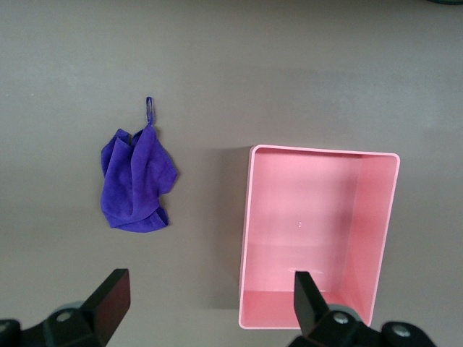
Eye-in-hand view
[INFO] lateral correction for the cloth near (136, 183): Left.
[INFO] TCP to the cloth near (136, 183) along tool axis: 33cm.
